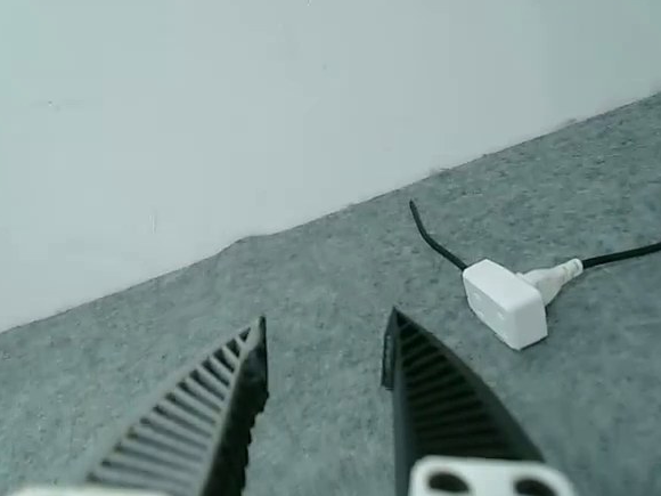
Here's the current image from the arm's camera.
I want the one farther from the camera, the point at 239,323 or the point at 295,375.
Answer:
The point at 239,323.
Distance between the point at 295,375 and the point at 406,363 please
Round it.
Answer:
8 inches.
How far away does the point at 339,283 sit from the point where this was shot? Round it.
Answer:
15 inches.
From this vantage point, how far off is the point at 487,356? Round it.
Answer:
11 inches.
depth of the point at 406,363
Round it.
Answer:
4 inches.
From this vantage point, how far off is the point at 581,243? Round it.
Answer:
13 inches.
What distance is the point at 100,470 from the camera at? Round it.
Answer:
3 inches.
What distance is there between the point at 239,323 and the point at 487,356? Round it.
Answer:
7 inches.
